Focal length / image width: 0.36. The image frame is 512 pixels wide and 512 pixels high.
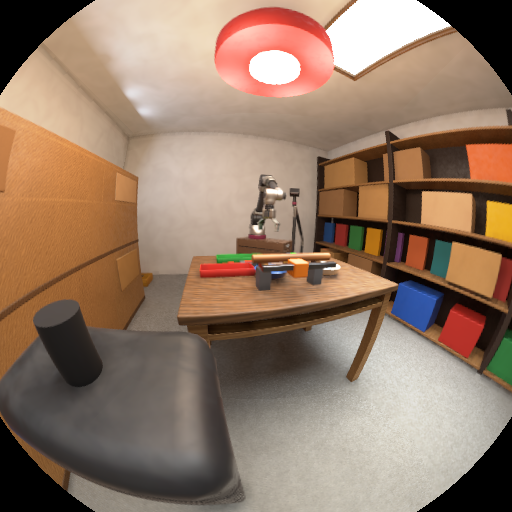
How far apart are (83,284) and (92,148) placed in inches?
76.90

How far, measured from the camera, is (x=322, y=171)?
3.172 metres

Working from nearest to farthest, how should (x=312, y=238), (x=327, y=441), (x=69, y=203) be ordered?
1. (x=327, y=441)
2. (x=69, y=203)
3. (x=312, y=238)

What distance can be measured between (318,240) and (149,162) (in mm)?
3571

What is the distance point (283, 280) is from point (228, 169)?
9.258 ft

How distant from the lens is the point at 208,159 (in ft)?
9.519

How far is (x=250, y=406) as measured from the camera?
0.847m

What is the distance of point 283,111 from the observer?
2.045 m

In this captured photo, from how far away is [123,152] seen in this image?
2.308m

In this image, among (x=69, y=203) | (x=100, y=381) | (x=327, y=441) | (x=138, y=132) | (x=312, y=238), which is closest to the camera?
(x=100, y=381)

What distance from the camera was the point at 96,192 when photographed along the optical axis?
0.952 metres

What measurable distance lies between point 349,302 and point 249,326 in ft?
1.424

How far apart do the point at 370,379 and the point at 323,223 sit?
2964 millimetres

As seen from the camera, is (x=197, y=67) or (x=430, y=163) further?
(x=430, y=163)

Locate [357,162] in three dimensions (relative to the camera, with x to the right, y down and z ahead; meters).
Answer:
(1.579, -1.454, 2.269)

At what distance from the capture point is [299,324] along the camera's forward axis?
2.235 ft

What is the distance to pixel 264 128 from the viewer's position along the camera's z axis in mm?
2665

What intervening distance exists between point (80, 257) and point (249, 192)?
2.900 meters

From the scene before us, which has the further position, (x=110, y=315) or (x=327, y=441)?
(x=110, y=315)

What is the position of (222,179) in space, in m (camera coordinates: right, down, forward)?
(-0.605, -1.382, 3.057)

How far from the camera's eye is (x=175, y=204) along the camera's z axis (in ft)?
9.626

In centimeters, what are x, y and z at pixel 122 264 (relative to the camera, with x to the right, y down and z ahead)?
(-132.3, 8.4, 146.9)

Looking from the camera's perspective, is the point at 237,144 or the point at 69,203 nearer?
the point at 69,203
